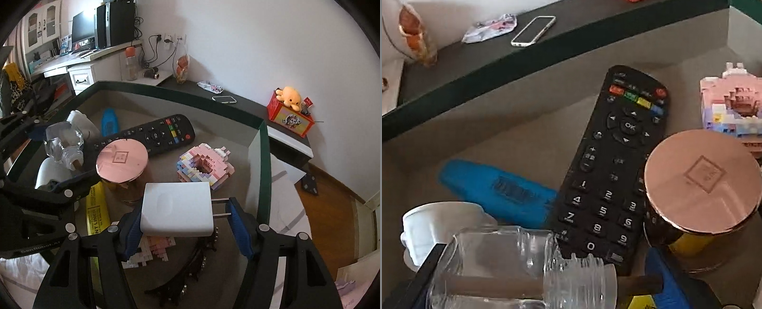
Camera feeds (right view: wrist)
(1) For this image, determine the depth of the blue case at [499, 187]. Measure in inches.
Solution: About 6.6 inches
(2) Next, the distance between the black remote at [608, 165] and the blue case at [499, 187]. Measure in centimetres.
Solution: About 5.9 centimetres
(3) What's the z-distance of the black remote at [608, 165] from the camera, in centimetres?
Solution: About 15.4 centimetres
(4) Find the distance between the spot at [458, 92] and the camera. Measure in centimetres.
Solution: About 18.4 centimetres
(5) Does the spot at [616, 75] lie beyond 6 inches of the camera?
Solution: Yes
